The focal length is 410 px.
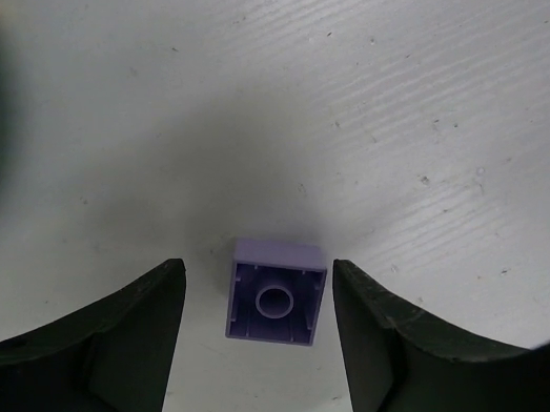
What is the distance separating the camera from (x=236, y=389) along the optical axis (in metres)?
0.180

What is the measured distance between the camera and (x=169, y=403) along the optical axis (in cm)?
18.2

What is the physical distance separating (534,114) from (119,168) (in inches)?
5.83

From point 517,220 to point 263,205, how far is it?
0.097 metres

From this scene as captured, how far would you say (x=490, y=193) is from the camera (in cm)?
15.3

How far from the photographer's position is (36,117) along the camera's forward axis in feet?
0.469

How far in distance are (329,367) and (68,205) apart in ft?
0.412

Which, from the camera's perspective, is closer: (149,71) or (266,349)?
(149,71)

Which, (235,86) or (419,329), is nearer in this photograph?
(419,329)

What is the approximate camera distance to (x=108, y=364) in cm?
8.1

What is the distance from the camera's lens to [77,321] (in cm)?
8.8

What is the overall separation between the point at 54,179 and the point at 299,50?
0.099 meters

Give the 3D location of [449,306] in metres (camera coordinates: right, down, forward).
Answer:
(0.072, 0.041, 0.168)

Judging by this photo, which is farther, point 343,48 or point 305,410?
point 305,410

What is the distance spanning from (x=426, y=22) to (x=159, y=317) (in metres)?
0.124

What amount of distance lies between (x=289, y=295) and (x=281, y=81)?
2.87 inches

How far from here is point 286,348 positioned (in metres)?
0.173

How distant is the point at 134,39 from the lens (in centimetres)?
13.6

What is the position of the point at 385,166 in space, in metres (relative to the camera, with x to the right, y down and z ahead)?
(0.040, -0.014, 0.149)

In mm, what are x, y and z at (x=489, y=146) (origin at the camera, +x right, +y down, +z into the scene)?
(77, -21, 147)

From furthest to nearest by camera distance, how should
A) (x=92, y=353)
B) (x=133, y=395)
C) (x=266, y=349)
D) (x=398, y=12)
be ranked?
1. (x=266, y=349)
2. (x=398, y=12)
3. (x=133, y=395)
4. (x=92, y=353)

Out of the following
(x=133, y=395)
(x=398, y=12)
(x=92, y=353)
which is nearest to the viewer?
(x=92, y=353)

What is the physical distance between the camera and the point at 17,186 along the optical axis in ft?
0.494
